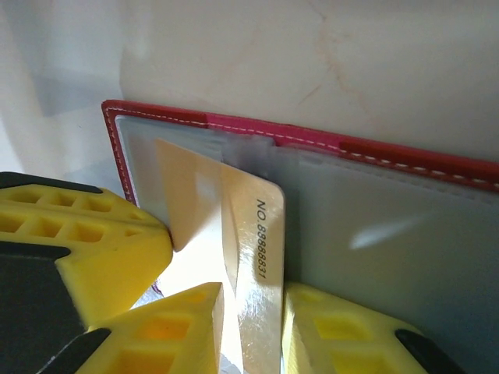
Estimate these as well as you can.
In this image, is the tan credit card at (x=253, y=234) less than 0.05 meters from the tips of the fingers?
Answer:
yes
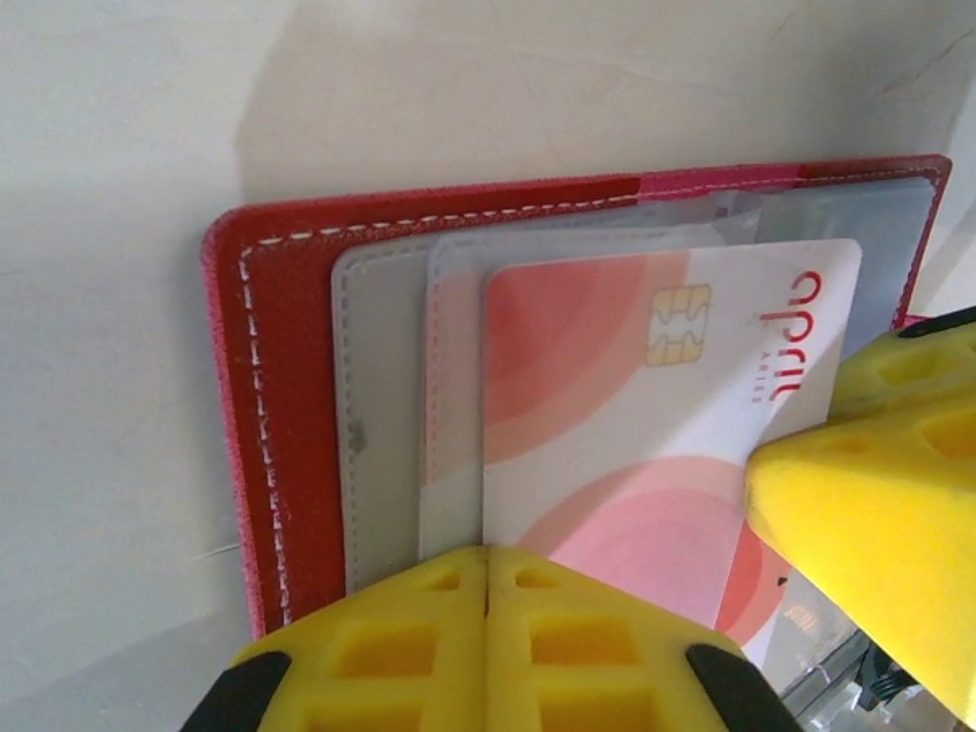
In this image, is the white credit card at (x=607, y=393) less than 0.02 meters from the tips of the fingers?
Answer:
no
